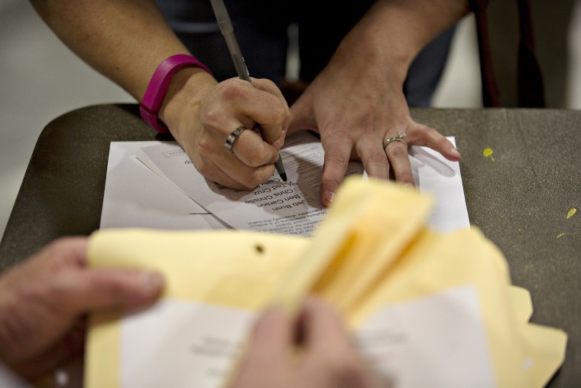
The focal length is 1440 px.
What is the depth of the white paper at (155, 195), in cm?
101.6
